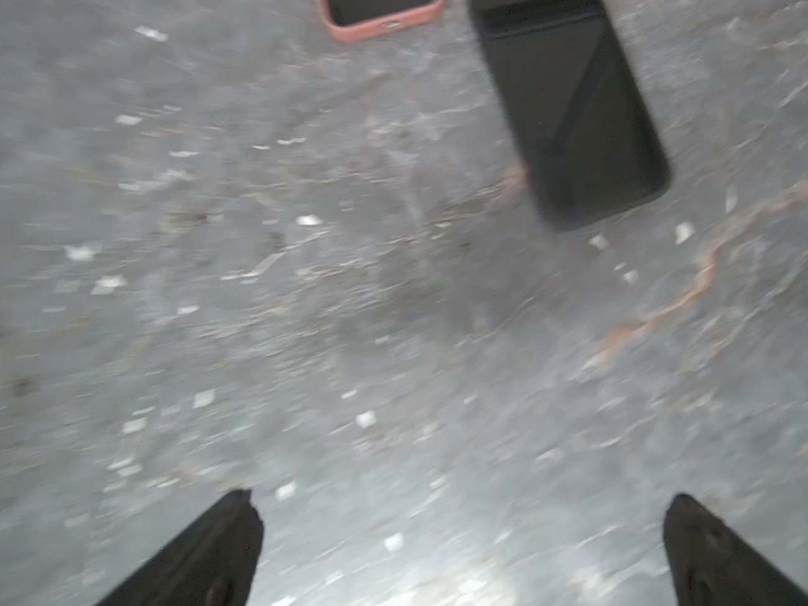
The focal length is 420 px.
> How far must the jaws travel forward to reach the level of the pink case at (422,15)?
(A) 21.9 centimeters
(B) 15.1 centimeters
(A) 21.9 centimeters
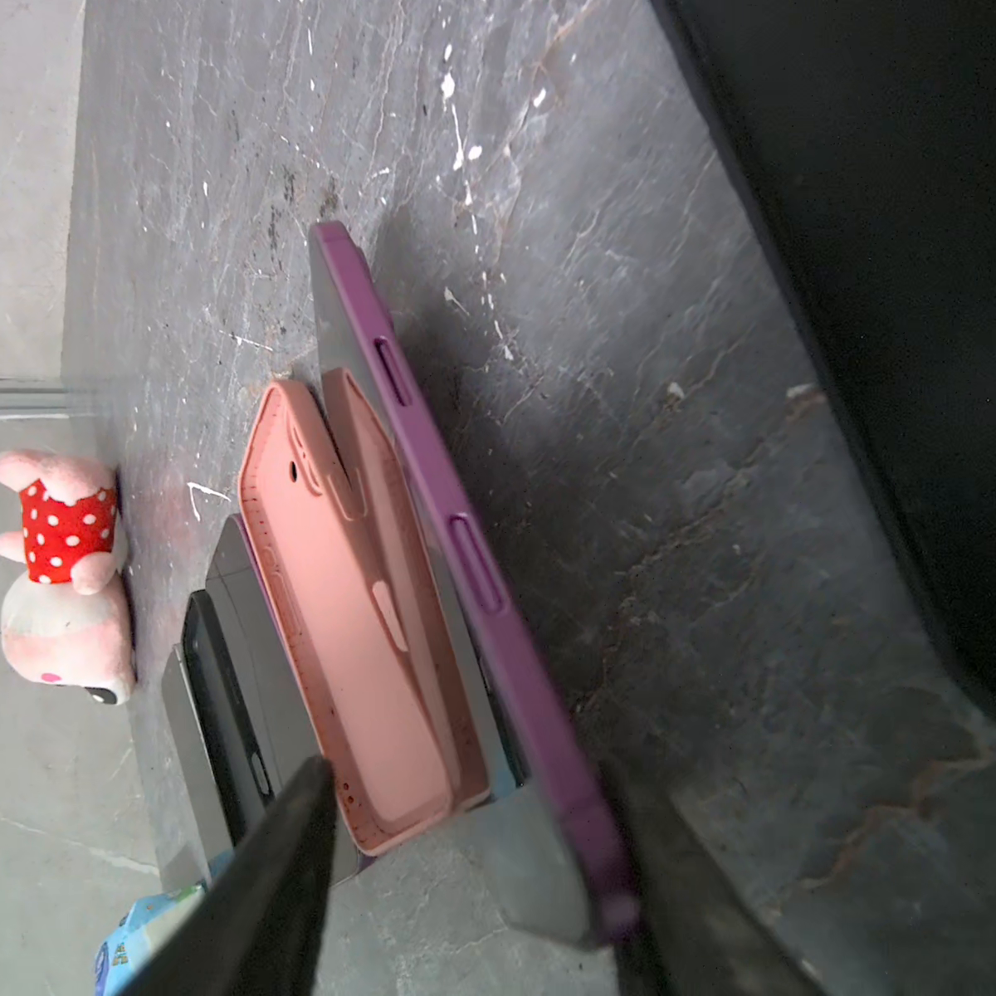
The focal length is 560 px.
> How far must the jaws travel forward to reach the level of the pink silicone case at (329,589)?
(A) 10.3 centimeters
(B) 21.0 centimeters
(A) 10.3 centimeters
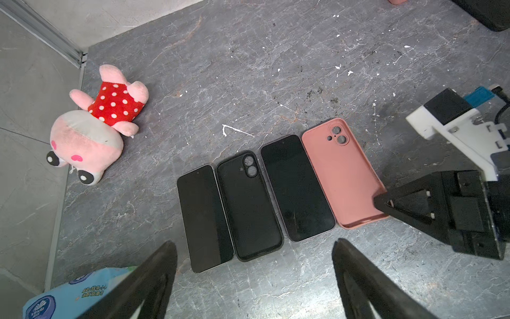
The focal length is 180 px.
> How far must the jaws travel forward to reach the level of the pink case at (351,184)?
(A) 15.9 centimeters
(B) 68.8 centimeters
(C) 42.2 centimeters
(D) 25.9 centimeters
(A) 15.9 centimeters
